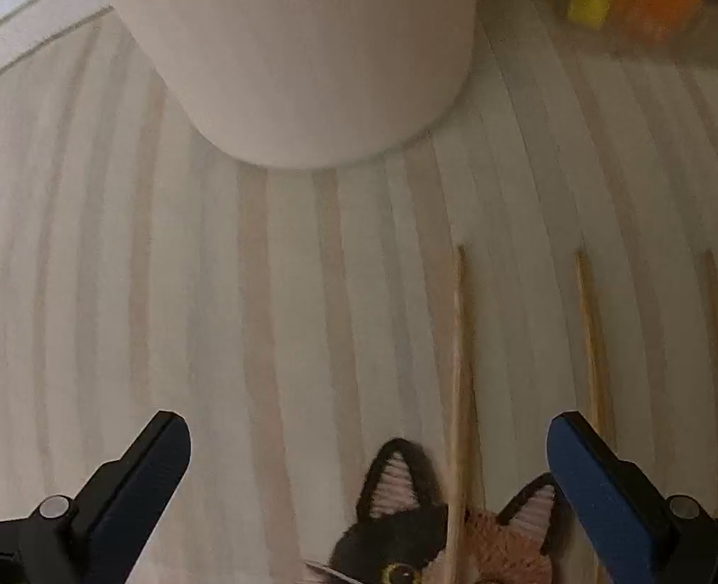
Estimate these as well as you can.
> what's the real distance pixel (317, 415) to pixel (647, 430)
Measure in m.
They're about 0.12 m apart.
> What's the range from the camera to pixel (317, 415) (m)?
I'd say 0.15 m.
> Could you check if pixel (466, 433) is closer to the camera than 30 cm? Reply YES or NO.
YES.
